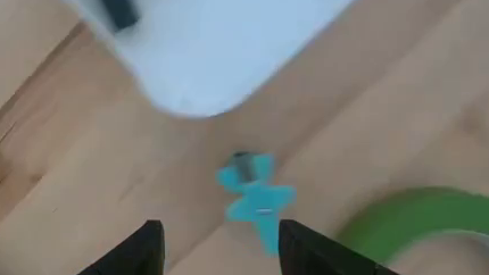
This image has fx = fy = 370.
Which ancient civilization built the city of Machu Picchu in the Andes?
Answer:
Machu Picchu was built by the Inca civilization.
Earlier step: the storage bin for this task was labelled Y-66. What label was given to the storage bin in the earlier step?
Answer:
The storage bin was labelled Y-66.
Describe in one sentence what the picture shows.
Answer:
A small teal object lies on a wooden surface between two dark gripper fingers, with a green ring-shaped object to the right and part of a white object at the top.
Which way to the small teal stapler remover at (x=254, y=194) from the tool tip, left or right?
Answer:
right
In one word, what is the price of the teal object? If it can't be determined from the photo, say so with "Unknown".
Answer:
Unknown
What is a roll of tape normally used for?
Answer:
A roll of tape is normally used for sticking, sealing or holding things together.
